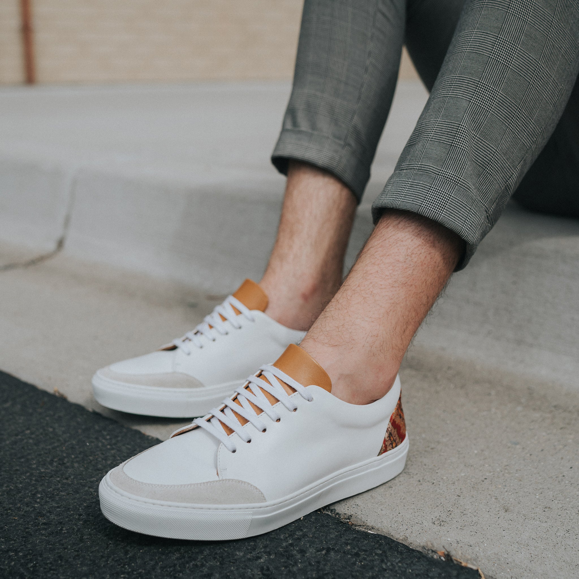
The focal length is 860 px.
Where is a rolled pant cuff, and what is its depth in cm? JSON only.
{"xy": [436, 208], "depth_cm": 74.8}
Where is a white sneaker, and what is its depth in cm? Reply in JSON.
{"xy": [259, 459], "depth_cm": 72.8}
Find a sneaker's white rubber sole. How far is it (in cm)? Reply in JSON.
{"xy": [249, 513], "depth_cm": 71.4}
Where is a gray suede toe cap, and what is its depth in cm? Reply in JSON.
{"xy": [190, 491], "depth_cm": 70.9}
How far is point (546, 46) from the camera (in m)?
0.769
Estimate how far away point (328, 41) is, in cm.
93.7
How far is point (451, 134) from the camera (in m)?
0.762
